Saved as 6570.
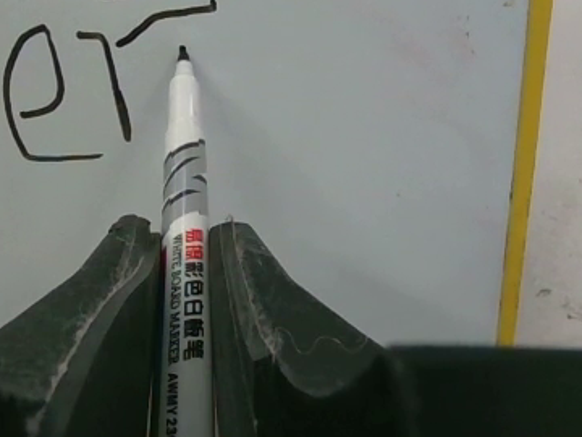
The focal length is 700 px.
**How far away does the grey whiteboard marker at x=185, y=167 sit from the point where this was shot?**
14.9 cm.

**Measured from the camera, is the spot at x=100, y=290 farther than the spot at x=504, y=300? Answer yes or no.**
No.

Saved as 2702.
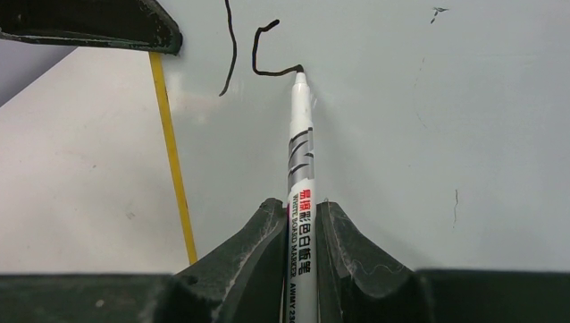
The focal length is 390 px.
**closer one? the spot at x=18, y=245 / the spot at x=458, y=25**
The spot at x=458, y=25.

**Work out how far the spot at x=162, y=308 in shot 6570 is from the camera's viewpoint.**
12.0 cm.

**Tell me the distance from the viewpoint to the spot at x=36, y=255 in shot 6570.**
21.8 cm.

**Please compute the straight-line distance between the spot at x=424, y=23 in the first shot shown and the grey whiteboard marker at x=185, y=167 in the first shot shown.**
8.0 cm.

